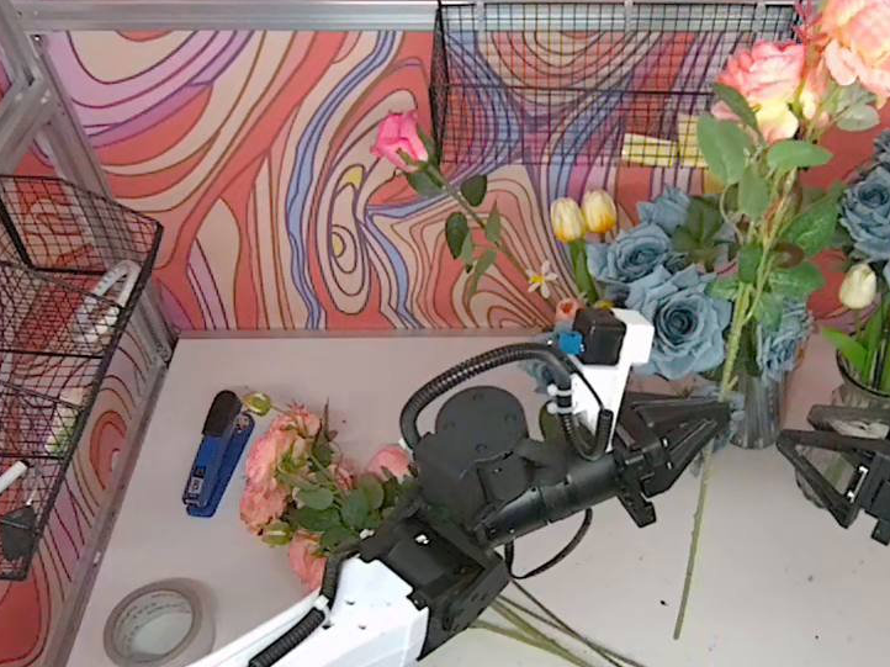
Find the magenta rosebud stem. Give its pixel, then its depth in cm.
(400, 136), 83.4 cm
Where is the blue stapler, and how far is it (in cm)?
(227, 428), 108.2 cm
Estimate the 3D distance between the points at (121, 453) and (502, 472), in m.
0.79
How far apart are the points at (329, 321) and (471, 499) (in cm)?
76.3
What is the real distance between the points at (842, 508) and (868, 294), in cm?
31.4
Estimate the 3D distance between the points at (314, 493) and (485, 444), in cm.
45.1
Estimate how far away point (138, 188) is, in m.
1.07
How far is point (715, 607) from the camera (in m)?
0.97
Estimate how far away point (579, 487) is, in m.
0.62
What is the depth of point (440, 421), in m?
0.56
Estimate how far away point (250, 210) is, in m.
1.12
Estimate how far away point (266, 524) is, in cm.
97.1
